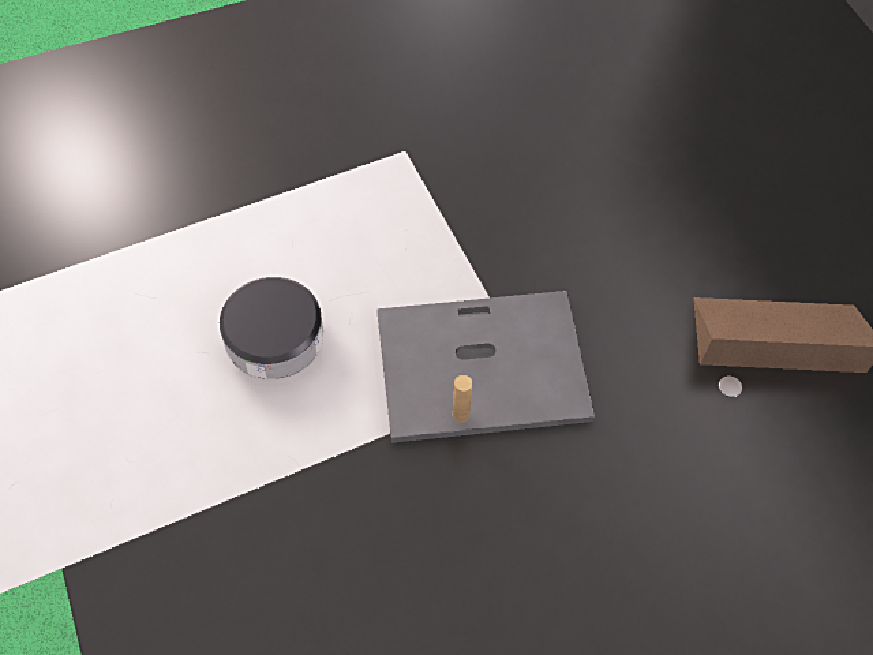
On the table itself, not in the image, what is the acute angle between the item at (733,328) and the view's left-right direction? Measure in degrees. 3
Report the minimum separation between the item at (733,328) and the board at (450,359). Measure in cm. 10.2
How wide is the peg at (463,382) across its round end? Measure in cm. 1.4
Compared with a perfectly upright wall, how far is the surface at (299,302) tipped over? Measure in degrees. 90
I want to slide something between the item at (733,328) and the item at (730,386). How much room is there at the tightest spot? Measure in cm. 1.1
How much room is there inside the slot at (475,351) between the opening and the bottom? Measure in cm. 0.8
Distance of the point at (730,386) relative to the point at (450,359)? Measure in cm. 23.7
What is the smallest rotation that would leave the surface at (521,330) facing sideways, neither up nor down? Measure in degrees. 90
